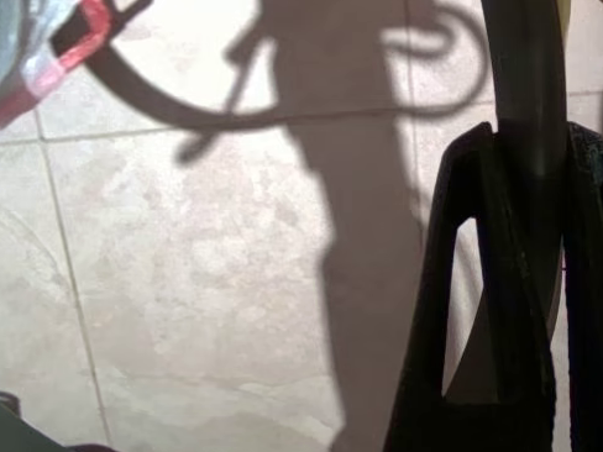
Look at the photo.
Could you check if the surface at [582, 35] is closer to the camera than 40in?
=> Yes.
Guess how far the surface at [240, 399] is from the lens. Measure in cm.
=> 79.9
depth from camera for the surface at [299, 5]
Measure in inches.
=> 26.1
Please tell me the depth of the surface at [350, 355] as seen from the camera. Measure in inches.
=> 30.9
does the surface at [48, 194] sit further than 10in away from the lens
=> Yes.
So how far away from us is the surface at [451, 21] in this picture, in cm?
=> 66.7
